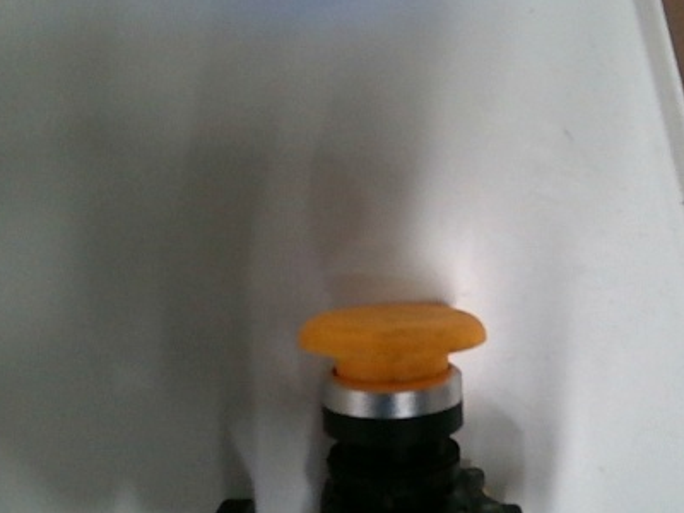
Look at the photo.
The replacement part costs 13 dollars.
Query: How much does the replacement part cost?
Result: The replacement part costs 13 dollars.
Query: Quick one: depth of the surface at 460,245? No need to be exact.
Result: 6 inches
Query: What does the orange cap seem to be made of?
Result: Plastic
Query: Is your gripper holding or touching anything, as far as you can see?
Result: Nothing that I can clearly see
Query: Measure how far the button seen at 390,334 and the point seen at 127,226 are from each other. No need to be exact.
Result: 3 inches
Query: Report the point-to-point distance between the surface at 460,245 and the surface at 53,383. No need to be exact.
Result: 4 inches
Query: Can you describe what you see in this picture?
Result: An orange mushroom-shaped push button with a silver ring and a black body lies on a pale, shadowed surface.
